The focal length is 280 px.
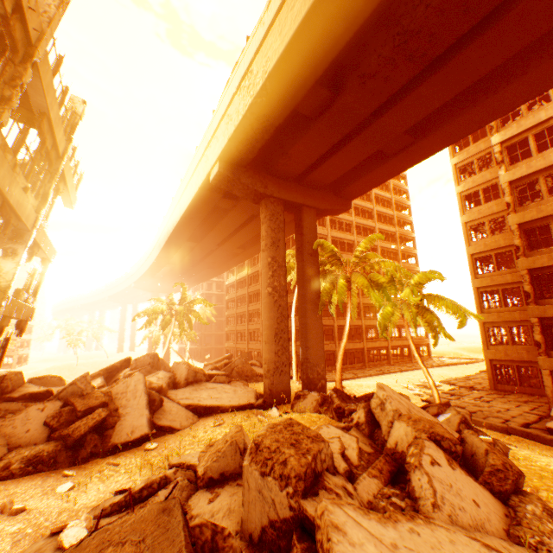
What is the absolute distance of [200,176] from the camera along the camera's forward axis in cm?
1994

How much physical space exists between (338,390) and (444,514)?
11.6m

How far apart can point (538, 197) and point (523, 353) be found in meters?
12.0

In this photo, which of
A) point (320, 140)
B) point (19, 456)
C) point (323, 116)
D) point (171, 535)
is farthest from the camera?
point (320, 140)

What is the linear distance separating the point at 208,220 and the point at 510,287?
27805mm

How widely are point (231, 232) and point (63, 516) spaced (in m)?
25.2

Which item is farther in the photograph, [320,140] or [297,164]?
[297,164]

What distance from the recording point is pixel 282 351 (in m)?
17.3

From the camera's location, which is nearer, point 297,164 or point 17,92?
point 17,92

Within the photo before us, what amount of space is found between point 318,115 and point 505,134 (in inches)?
561

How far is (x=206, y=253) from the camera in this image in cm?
3672

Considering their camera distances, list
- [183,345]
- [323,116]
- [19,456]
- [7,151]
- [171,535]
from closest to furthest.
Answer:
[171,535] < [7,151] < [19,456] < [323,116] < [183,345]

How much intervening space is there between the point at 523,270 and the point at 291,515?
2069 cm

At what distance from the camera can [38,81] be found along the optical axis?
770 centimetres

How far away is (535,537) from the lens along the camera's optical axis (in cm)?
491

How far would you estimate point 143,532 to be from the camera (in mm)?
2951

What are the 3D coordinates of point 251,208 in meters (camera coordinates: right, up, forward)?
(-2.22, 5.90, 24.06)

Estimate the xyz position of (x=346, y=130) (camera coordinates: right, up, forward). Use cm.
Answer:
(385, 796, 1511)

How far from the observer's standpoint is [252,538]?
4.38m

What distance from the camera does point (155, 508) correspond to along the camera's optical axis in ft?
10.7

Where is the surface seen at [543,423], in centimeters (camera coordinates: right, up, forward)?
(1415, -780, 1463)

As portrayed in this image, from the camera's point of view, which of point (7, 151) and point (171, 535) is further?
point (7, 151)

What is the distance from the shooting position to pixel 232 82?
575 inches
